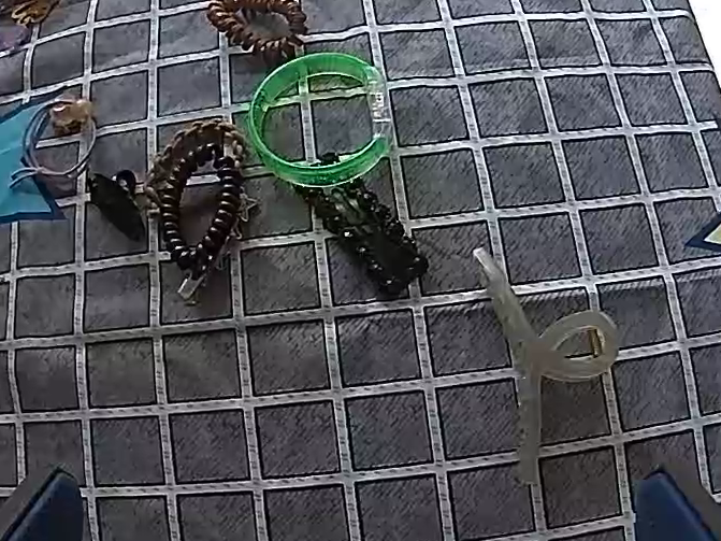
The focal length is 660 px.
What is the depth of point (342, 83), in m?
0.35
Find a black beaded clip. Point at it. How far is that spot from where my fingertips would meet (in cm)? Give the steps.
Where the fingertips would meet: at (362, 467), depth ≈ 12.9 cm
Black beaded clip: at (348, 208), depth ≈ 32.9 cm
Ahead = object depth - fingertip depth = 32.9 - 12.9 = 20.0 cm
Right of the fingertips ≈ -0.5 cm
Down from the fingertips ≈ -7.5 cm
Straight-line distance = √(ahead² + right² + down²) = √(20.0² + (-0.5)² + (-7.5)²) = 21.4 cm
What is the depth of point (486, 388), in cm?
30.7
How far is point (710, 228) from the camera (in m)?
0.32
